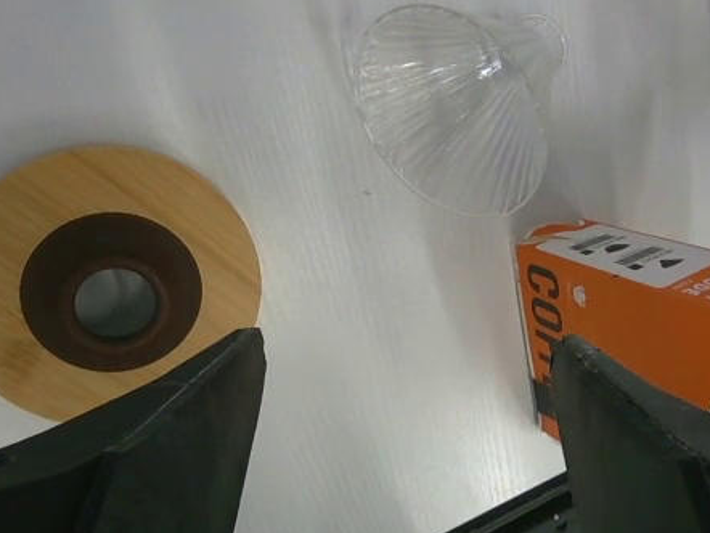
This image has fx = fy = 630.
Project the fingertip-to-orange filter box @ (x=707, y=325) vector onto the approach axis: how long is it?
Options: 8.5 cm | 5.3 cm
5.3 cm
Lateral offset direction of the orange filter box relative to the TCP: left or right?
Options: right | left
right
